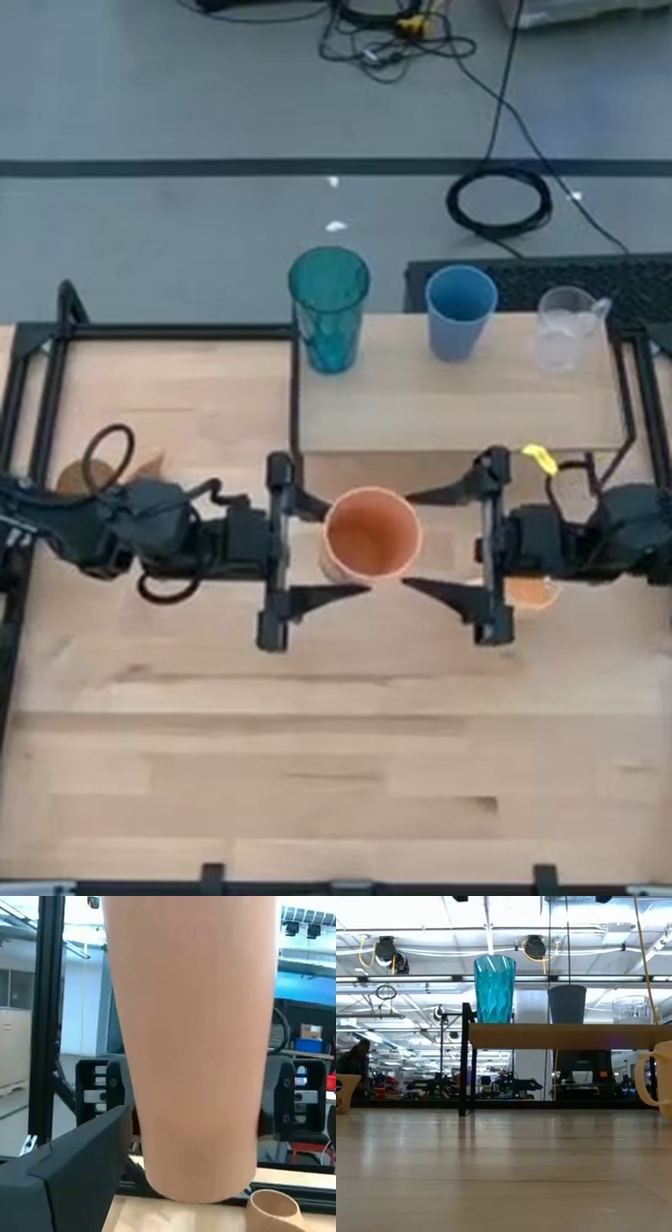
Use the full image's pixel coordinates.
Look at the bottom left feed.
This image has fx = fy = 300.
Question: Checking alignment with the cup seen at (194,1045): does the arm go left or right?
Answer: left

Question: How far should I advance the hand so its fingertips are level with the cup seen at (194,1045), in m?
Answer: around 0.008 meters

